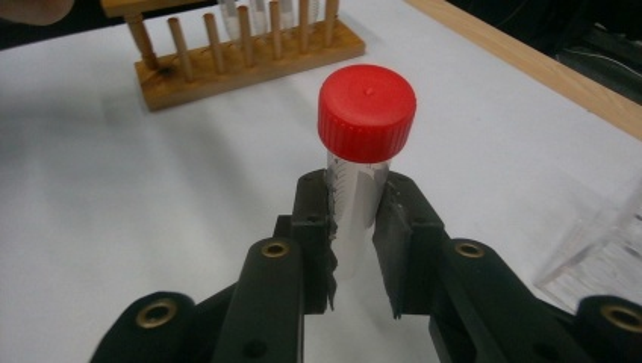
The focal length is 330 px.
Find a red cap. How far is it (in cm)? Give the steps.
Location: (367, 94)
Endpoints: (367, 65), (367, 162)
Apparent span = 162 - 65 = 97 px
Actual span ≈ 1.8 cm
Depth = focal length * actual span / apparent span = 330 * 1.8 / 97 = 6.1 cm
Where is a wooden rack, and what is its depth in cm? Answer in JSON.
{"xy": [185, 76], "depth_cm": 31.4}
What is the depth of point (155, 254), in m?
0.220
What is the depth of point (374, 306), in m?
0.204
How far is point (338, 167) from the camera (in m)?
0.073
